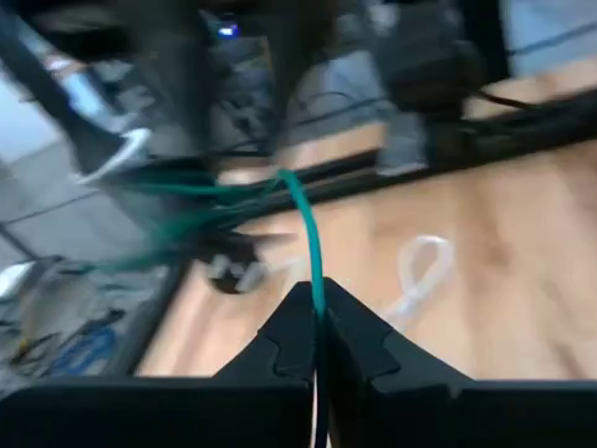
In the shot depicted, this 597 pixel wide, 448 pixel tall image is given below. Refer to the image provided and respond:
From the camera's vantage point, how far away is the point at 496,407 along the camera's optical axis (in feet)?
0.115

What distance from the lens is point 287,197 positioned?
1.872 feet

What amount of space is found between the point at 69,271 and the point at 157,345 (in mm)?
2390

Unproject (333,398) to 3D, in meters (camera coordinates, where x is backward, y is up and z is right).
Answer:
(-0.082, -0.036, 0.007)

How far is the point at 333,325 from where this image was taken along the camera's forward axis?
0.260ft

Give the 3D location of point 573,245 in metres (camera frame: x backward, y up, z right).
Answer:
(-0.344, -0.018, 0.229)

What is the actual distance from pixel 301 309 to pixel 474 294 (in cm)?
30.9

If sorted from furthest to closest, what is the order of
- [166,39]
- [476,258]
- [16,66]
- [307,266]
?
[16,66] → [307,266] → [476,258] → [166,39]

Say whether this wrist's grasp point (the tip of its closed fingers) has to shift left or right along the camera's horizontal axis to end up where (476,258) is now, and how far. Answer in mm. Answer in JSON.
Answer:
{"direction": "right", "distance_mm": 158}

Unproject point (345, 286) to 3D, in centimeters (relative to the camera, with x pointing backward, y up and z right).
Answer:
(-42.0, -6.5, 4.8)

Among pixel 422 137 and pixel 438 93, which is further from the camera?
pixel 422 137

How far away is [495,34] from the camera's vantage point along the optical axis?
673mm

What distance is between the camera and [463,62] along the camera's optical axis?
400mm

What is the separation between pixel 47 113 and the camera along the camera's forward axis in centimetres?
151.5

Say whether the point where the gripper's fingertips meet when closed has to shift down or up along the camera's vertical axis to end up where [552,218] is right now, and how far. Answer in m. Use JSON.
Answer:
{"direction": "up", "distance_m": 0.025}

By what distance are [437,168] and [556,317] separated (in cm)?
22.3

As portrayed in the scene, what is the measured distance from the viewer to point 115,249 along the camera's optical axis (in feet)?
8.167

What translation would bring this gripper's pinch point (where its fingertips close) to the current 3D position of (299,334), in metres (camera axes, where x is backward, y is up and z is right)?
(0.038, 0.001, -0.005)

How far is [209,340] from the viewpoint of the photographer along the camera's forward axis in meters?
0.448

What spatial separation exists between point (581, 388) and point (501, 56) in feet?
2.570

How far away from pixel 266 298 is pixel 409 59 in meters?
0.292

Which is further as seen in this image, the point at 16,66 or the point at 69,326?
the point at 69,326

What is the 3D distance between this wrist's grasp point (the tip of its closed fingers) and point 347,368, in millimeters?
39

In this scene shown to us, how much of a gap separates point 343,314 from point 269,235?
0.469 m

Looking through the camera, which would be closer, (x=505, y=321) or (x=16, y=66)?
(x=505, y=321)

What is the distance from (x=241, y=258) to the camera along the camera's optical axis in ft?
1.506

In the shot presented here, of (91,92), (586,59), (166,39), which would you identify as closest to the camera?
(166,39)
